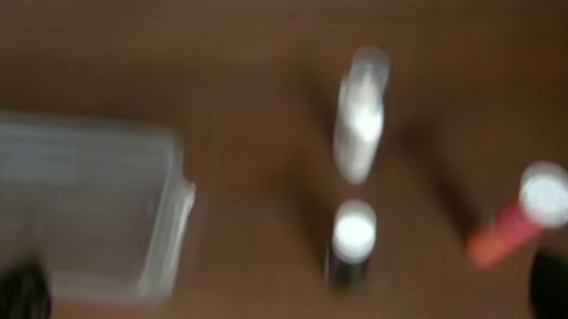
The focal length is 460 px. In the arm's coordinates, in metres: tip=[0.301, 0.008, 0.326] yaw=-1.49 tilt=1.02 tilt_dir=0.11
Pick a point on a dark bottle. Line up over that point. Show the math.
Dark bottle: at (353, 244)
Going straight down, the gripper lands: below the image
Gap right in the image ~ 0.049 m
Gap up in the image ~ 0.081 m
Image right, in the arm's axes = (cos(yaw), sin(yaw)) = (cos(-1.49), sin(-1.49)) = (0.081, -0.997)
Image up, in the arm's axes = (-sin(yaw), cos(yaw)) = (0.997, 0.081)
Move = gap right * image right + gap up * image up = 0.049 * (0.081, -0.997) + 0.081 * (0.997, 0.081) = (0.085, -0.042) m
Goal = tip + move = (0.301, 0.008) + (0.085, -0.042) = (0.386, -0.034) m
Distance to move = sqrt(0.085**2 + (-0.042)**2) = 0.095 m
Lined up before moving (within 0.02 m)? 0.095 >= 0.02, so no
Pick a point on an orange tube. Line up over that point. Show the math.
Orange tube: at (517, 220)
Going straight down, the gripper lands: below the image
Gap right in the image ~ 0.168 m
Gap up in the image ~ 0.099 m
Image right, in the arm's axes = (cos(yaw), sin(yaw)) = (cos(-1.49), sin(-1.49)) = (0.081, -0.997)
Image up, in the arm's axes = (-sin(yaw), cos(yaw)) = (0.997, 0.081)
Move = gap right * image right + gap up * image up = 0.168 * (0.081, -0.997) + 0.099 * (0.997, 0.081) = (0.112, -0.159) m
Goal = tip + move = (0.301, 0.008) + (0.112, -0.159) = (0.413, -0.151) m
Distance to move = sqrt(0.112**2 + (-0.159)**2) = 0.194 m
Lined up before moving (within 0.02 m)? 0.194 >= 0.02, so no
